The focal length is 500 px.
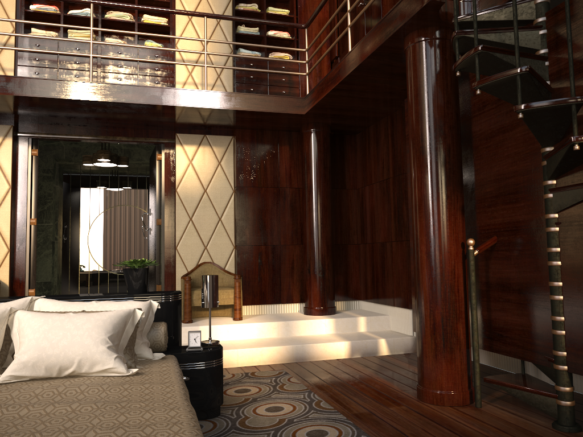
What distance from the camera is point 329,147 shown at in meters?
5.16

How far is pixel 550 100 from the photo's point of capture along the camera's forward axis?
2.15 metres

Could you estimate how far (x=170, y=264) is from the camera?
5176 millimetres

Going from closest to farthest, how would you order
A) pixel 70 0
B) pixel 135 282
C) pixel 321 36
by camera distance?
pixel 135 282 < pixel 70 0 < pixel 321 36

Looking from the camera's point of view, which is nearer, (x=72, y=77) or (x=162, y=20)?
(x=72, y=77)

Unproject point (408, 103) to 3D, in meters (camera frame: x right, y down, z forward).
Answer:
(0.72, -0.71, 3.12)

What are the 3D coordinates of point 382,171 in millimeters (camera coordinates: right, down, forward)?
(900, -463, 4972)

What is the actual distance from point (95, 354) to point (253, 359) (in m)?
2.11

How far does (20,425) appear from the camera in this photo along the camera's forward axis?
4.78 ft

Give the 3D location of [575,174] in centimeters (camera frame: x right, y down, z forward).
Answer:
(134, -21, 238)

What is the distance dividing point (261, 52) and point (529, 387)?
4.51m

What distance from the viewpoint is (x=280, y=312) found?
5.25 m

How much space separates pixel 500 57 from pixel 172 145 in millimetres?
3631

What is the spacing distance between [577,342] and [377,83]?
94.1 inches

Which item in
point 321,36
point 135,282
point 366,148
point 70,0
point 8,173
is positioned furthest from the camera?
point 321,36

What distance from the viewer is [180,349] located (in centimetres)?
273

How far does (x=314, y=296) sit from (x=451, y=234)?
2.29 meters

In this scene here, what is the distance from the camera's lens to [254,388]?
329cm

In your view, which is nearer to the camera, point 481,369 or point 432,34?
point 432,34

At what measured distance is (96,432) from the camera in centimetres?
135

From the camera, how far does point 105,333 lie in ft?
6.89

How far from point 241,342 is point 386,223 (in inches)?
70.7
